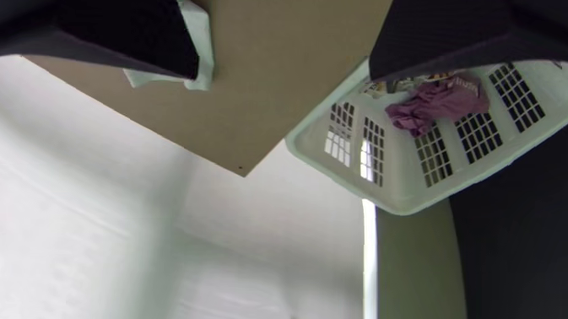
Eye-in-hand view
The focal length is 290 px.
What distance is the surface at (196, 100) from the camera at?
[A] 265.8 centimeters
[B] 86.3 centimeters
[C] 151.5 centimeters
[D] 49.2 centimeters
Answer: D
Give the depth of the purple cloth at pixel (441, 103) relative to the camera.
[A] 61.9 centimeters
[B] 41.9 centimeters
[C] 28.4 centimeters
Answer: A
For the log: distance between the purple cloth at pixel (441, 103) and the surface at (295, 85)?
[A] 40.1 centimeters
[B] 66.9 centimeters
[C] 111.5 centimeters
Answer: A
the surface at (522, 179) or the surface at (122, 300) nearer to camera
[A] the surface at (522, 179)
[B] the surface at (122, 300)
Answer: B
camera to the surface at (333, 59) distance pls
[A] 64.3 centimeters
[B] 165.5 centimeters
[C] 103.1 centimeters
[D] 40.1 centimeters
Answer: D
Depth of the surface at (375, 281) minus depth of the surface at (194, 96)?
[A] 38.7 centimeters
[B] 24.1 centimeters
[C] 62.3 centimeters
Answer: B
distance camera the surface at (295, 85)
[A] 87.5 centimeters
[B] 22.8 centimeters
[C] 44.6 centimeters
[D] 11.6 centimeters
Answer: C
